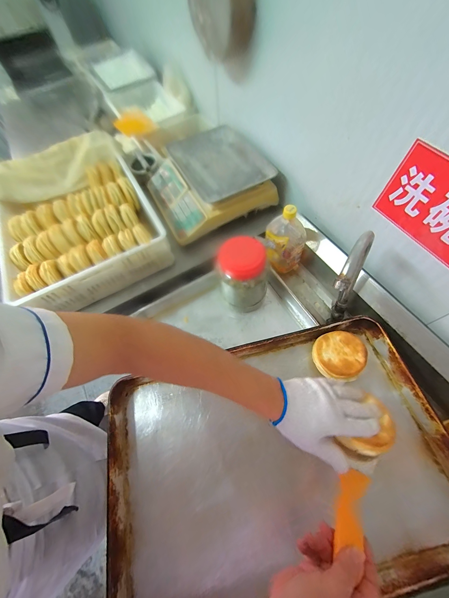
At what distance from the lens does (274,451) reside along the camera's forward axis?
0.458 meters

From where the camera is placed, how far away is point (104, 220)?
67.7 cm

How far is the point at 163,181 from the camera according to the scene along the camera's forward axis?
84.3cm

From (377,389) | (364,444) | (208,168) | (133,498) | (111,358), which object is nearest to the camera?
(111,358)

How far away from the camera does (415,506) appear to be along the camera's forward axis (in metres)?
0.404

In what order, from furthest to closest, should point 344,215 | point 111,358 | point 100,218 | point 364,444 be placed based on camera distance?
point 100,218
point 344,215
point 364,444
point 111,358

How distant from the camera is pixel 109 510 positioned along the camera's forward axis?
40.4cm

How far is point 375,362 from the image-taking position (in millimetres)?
533

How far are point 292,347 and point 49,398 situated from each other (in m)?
1.573

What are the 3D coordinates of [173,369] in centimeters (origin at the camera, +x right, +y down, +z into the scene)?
(-7.2, 10.1, 32.7)

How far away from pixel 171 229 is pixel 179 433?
601 mm

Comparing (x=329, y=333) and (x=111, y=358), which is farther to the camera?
(x=329, y=333)

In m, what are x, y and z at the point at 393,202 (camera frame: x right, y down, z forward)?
(0.344, -0.197, 0.468)

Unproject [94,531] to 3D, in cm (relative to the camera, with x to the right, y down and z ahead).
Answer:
(-32.2, 57.7, 57.2)

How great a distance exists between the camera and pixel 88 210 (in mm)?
743

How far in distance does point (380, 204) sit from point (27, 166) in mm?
1234

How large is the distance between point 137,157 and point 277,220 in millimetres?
668

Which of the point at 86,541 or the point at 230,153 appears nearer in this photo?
the point at 86,541

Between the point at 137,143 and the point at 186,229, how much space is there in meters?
0.648

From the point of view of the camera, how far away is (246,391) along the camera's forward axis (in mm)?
346

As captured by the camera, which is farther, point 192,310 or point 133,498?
point 192,310

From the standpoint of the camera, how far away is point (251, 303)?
0.604 m

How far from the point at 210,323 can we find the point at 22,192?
1.031m
